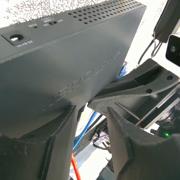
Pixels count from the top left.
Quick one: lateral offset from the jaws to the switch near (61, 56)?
18 mm to the left.
